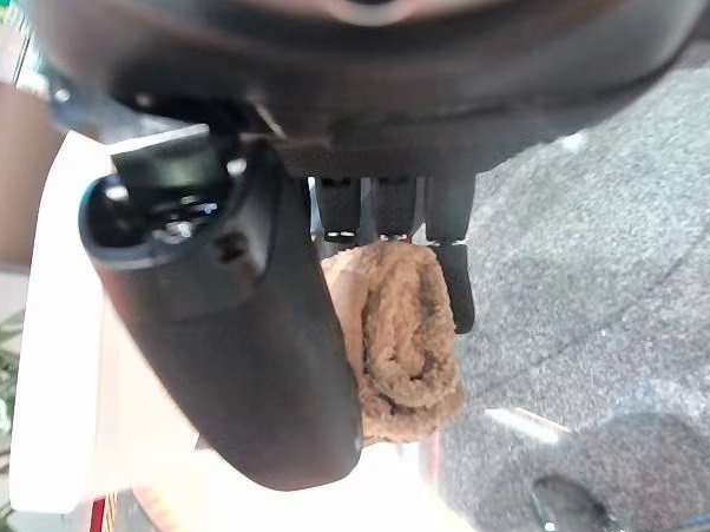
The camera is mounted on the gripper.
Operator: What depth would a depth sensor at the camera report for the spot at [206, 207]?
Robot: 6.2 cm
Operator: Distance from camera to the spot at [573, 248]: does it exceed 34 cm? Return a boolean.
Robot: true
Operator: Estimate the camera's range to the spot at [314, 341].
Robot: 7.9 cm
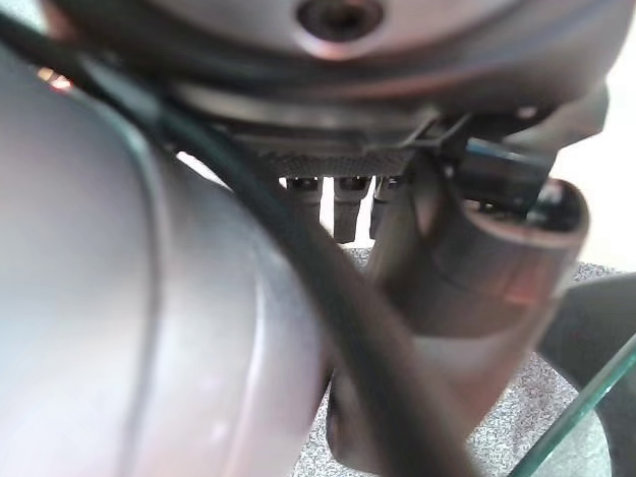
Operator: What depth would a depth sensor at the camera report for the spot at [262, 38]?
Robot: 4.6 cm
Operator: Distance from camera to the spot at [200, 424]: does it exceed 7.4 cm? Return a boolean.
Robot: false
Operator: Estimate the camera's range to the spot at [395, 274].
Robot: 7.1 cm
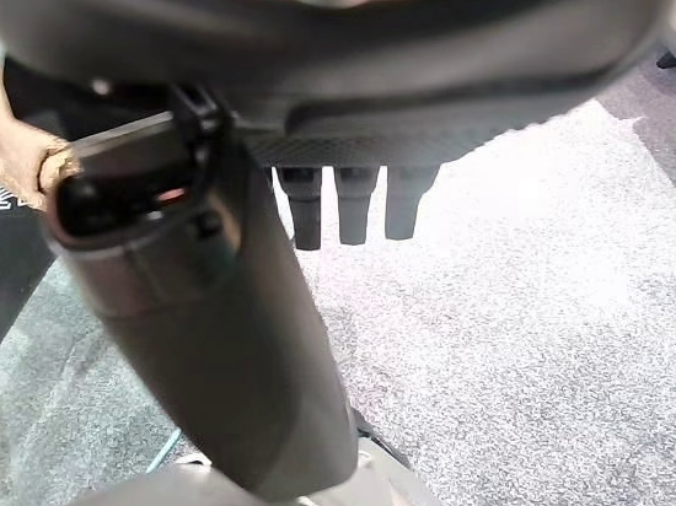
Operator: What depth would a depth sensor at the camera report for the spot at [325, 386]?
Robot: 8.9 cm
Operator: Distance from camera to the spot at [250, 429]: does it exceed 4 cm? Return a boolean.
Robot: true
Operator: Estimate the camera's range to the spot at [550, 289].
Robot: 63.5 cm
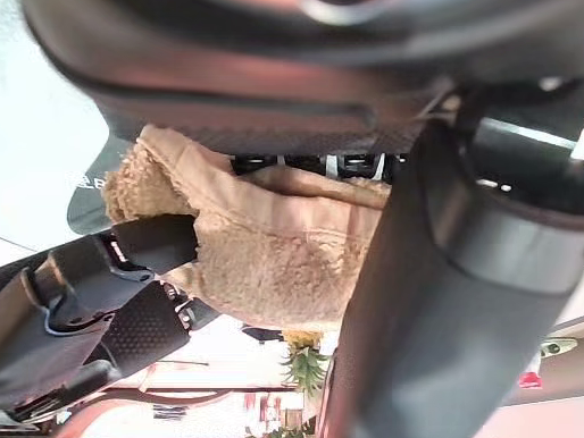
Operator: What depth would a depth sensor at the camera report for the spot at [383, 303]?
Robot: 7.0 cm
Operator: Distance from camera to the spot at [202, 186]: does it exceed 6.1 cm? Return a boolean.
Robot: true
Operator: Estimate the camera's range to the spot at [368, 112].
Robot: 6.0 cm
